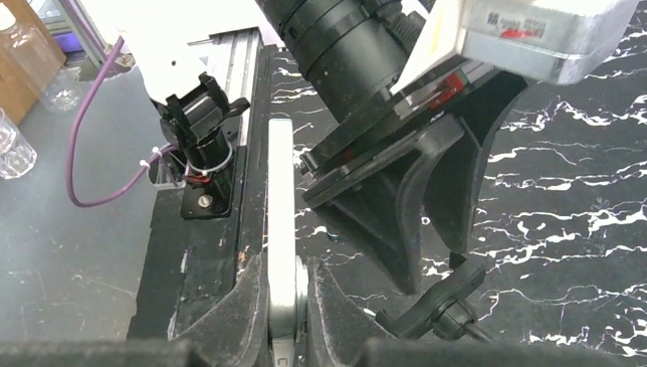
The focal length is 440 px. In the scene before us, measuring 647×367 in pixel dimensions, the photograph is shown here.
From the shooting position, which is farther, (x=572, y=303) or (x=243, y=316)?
(x=572, y=303)

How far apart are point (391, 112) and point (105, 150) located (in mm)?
625

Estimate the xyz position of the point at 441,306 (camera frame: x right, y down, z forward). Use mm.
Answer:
(72, 76, 268)

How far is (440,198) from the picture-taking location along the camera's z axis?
0.853 ft

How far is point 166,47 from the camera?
0.467m

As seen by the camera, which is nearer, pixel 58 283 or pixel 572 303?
pixel 572 303

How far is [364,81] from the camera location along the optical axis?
0.204 metres

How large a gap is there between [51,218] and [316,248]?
399 millimetres

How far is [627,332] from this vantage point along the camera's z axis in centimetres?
42.5

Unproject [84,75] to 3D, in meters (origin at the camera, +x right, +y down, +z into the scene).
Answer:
(-0.462, -0.208, 0.819)

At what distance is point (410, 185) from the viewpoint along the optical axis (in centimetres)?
19.7

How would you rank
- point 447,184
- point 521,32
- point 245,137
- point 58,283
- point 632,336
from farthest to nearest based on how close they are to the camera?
point 245,137
point 58,283
point 632,336
point 447,184
point 521,32

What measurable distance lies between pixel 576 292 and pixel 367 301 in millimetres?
213

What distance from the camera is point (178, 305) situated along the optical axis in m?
0.495

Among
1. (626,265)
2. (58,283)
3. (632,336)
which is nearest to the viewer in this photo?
(632,336)

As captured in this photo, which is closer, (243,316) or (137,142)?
(243,316)

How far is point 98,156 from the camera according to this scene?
676mm

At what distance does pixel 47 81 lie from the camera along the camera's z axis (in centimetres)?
72.2

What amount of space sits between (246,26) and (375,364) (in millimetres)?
853

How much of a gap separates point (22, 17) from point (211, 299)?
0.631 metres

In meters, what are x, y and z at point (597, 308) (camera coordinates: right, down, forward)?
(0.273, 0.125, 0.442)

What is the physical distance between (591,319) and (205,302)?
40.9cm

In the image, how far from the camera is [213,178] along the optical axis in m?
0.595
